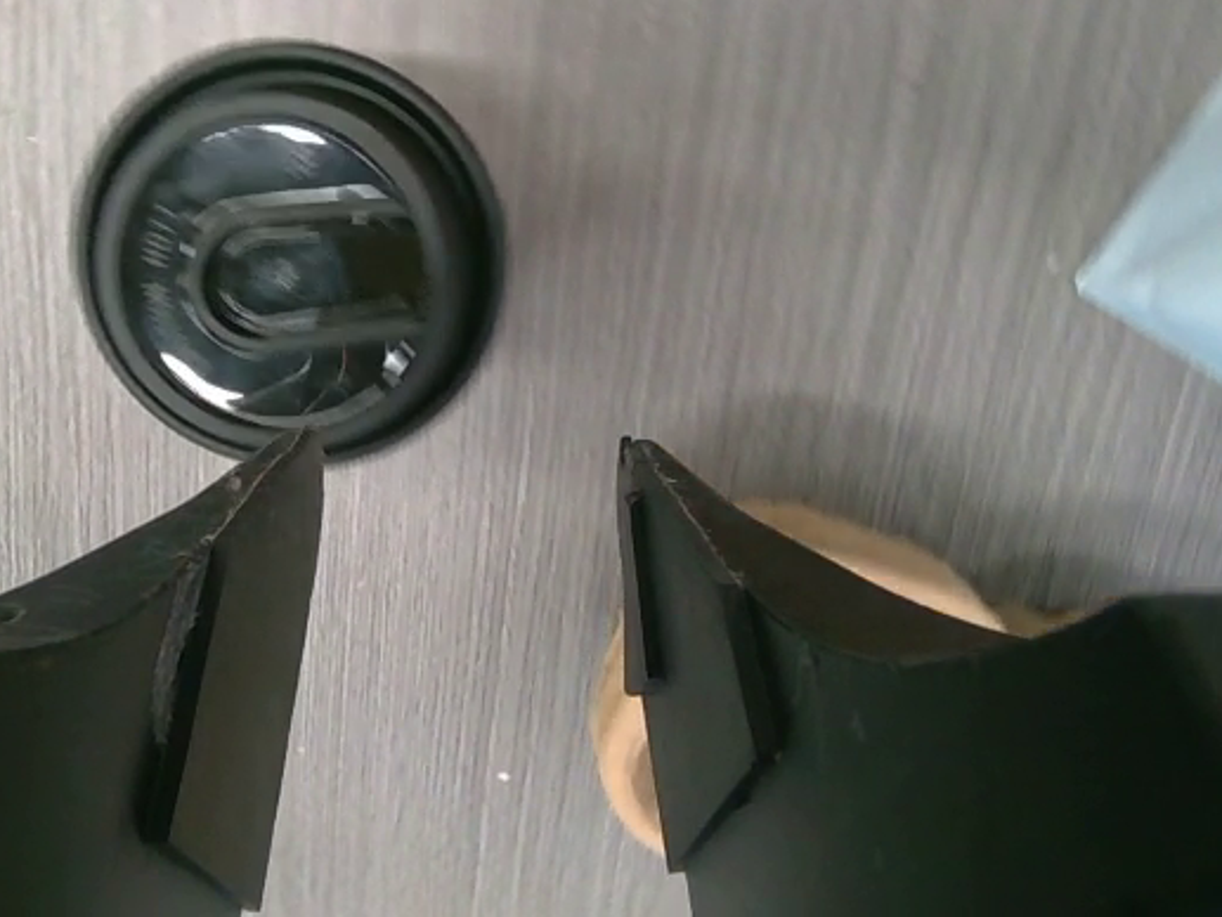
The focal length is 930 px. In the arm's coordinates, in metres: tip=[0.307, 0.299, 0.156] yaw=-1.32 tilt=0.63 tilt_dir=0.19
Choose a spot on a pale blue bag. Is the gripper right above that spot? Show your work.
Pale blue bag: pixel (1159, 272)
Spot straight below the gripper: (460, 385)
Gap right in the image ≈ 0.197 m
Gap up in the image ≈ 0.014 m
Image right, in the arm's axes = (cos(yaw), sin(yaw)) = (cos(-1.32), sin(-1.32)) = (0.248, -0.969)
Image up, in the arm's axes = (-sin(yaw), cos(yaw)) = (0.969, 0.248)
Move = gap right × image right + gap up × image up = 0.197 × (0.248, -0.969) + 0.014 × (0.969, 0.248) = (0.062, -0.187) m
New position = tip + move = (0.307, 0.299) + (0.062, -0.187) = (0.369, 0.112) m
Length of the move = √(0.062² + (-0.187)²) = 0.197 m
Lined up (within 0.02 m)? 0.197 ≥ 0.02, so no
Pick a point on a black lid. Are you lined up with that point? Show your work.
Black lid: pixel (287, 230)
Spot straight below the gripper: (460, 385)
Gap right in the image ≈ -0.034 m
Gap up in the image ≈ 0.032 m
Image right, in the arm's axes = (cos(yaw), sin(yaw)) = (cos(-1.32), sin(-1.32)) = (0.248, -0.969)
Image up, in the arm's axes = (-sin(yaw), cos(yaw)) = (0.969, 0.248)
Move = gap right × image right + gap up × image up = -0.034 × (0.248, -0.969) + 0.032 × (0.969, 0.248) = (0.023, 0.041) m
New position = tip + move = (0.307, 0.299) + (0.023, 0.041) = (0.330, 0.340) m
Length of the move = √(0.023² + 0.041²) = 0.047 m
Lined up (within 0.02 m)? 0.047 ≥ 0.02, so no
